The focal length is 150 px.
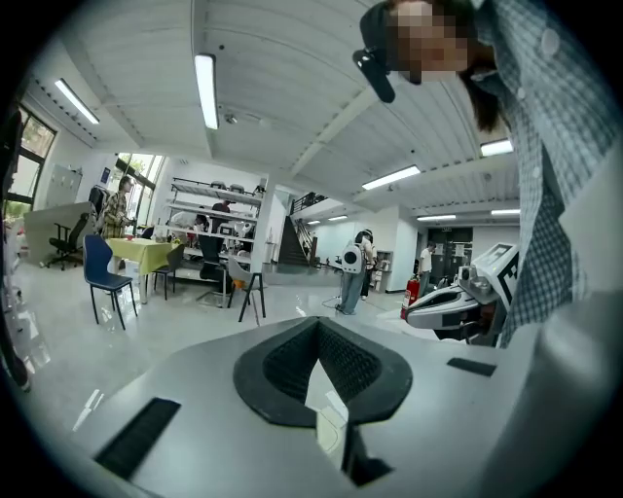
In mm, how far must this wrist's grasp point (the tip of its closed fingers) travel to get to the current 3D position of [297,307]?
2459

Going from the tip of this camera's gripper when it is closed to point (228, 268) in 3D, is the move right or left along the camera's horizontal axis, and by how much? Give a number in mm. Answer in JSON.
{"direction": "left", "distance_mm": 1179}

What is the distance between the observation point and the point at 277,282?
3563mm

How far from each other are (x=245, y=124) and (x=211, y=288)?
296.1cm

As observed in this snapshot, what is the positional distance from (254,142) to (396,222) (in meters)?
4.336

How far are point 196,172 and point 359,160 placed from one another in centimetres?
716.5

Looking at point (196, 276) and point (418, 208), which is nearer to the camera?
point (196, 276)

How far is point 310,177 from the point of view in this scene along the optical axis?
11.970 ft

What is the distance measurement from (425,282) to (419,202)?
240.2 cm

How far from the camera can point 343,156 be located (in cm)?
250.0

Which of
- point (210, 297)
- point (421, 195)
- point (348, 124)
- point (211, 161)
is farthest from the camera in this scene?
point (421, 195)

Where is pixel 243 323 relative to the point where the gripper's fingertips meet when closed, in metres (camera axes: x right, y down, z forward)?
(-0.865, 0.861, 1.457)

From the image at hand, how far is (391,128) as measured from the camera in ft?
5.371

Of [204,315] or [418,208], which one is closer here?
[204,315]

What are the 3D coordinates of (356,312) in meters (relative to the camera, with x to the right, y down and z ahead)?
(0.761, 1.177, 2.493)

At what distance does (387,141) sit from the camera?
6.267 feet

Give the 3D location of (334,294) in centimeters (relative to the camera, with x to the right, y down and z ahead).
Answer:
(47.9, 113.2, 348.6)

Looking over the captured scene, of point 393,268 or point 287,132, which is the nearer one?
point 287,132

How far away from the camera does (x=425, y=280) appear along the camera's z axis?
3608 mm

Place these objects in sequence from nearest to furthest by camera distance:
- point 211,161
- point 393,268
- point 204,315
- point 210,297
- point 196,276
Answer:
point 204,315, point 210,297, point 196,276, point 211,161, point 393,268

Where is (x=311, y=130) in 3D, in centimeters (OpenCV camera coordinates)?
(-4.5, -189.2, 200.3)

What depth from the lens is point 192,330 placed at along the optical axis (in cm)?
114.2

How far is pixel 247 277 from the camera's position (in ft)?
5.331

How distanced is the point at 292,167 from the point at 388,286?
14.106 ft

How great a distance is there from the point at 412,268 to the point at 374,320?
12.067 feet

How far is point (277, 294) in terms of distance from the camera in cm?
286.2

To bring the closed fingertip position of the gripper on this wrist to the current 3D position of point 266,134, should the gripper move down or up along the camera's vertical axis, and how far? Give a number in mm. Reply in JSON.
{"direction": "up", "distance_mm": 2056}
